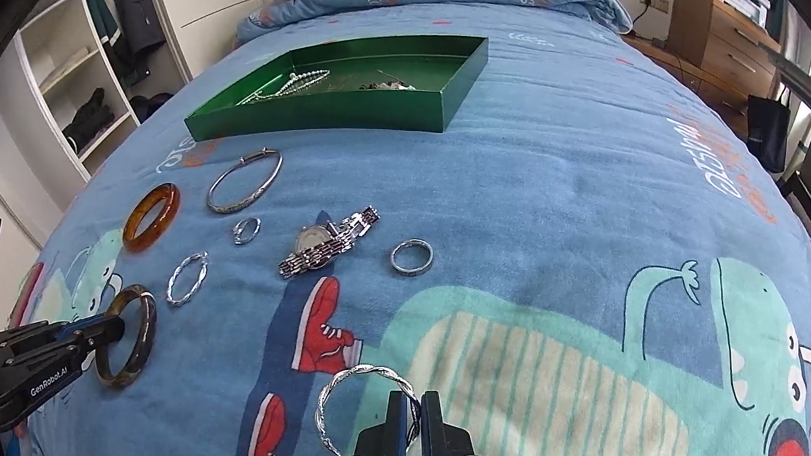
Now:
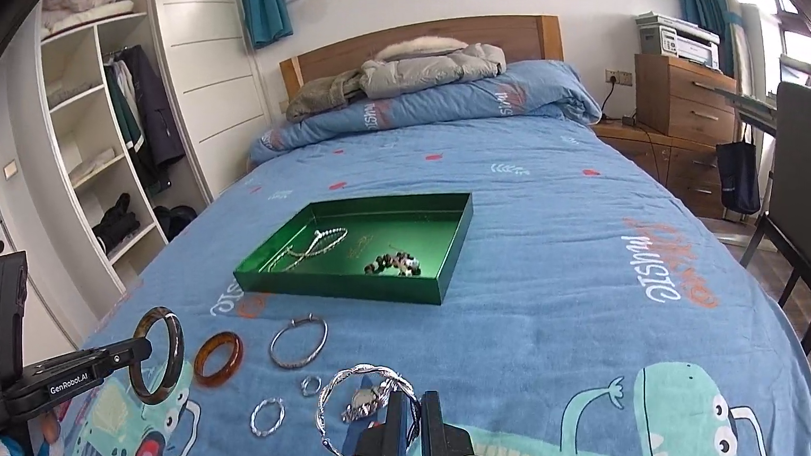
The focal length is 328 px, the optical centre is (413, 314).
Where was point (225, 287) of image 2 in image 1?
[178, 142]
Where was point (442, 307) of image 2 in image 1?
[443, 135]
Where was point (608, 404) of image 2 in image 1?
[682, 293]
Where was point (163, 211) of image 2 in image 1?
[140, 101]
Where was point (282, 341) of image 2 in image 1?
[225, 183]
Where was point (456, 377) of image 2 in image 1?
[462, 217]
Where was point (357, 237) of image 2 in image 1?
[340, 76]
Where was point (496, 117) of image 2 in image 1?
[515, 5]
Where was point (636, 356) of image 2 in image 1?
[707, 242]
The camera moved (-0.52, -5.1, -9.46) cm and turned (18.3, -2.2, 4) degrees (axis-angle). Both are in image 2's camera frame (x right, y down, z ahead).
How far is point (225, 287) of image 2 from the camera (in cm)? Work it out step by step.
In image 1: (178, 142)
Lens distortion: too large to triangulate
Estimated depth ≈ 46.2 cm
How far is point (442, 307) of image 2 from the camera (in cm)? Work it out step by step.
In image 1: (443, 135)
Lens distortion: too large to triangulate
Estimated depth ≈ 33.4 cm
